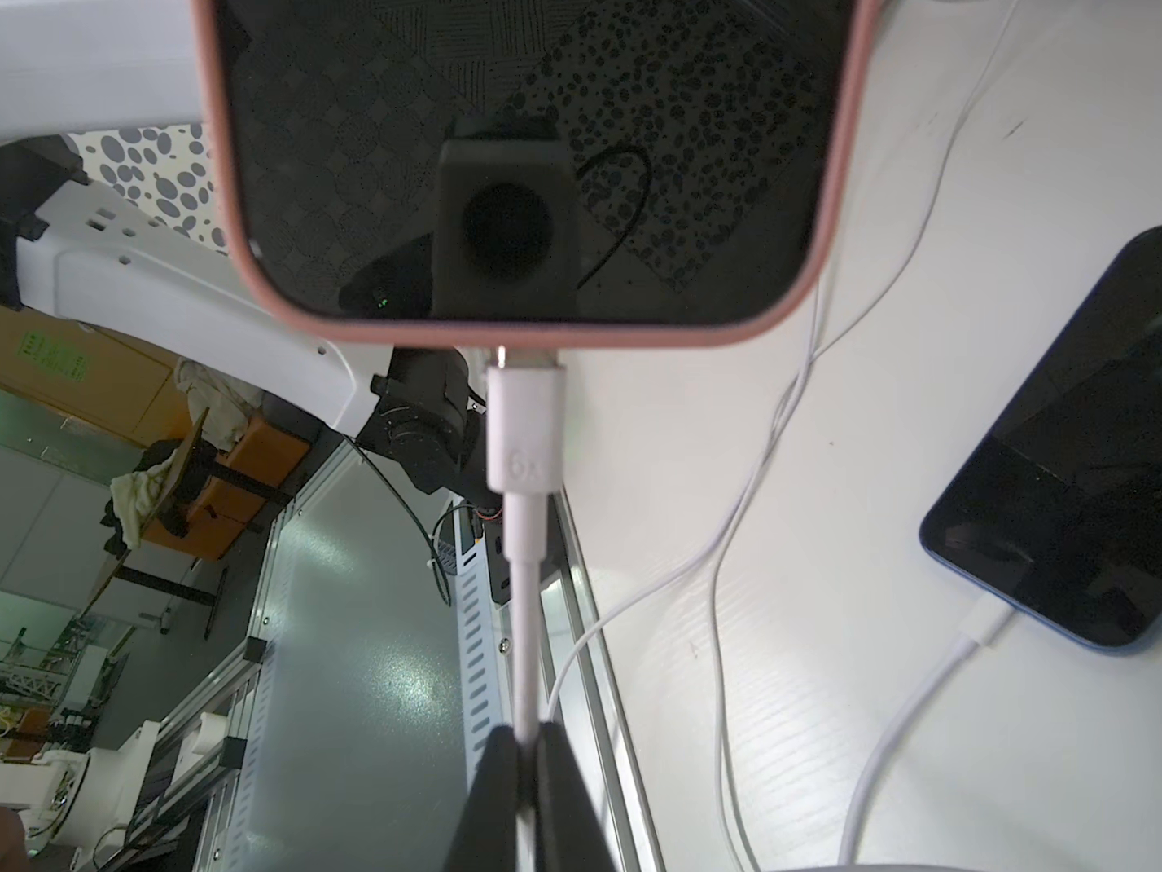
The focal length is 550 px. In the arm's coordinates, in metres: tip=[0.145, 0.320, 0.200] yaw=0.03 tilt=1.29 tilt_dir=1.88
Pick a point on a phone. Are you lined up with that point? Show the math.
Phone: pixel (1150, 429)
Where the gripper would land if lowered straight down: (883, 860)
Gap right in the image ~ 0.133 m
Gap up in the image ~ 0.106 m
Image right, in the arm's axes = (cos(yaw), sin(yaw)) = (cos(0.03), sin(0.03)) = (1.000, 0.030)
Image up, in the arm's axes = (-sin(yaw), cos(yaw)) = (-0.030, 1.000)
Move = gap right * image right + gap up * image up = 0.133 * (1.000, 0.030) + 0.106 * (-0.030, 1.000) = (0.130, 0.110) m
Goal = tip + move = (0.145, 0.320) + (0.130, 0.110) = (0.275, 0.430) m
Distance to move = sqrt(0.130**2 + 0.110**2) = 0.170 m
Lined up (within 0.02 m)? 0.170 >= 0.02, so no
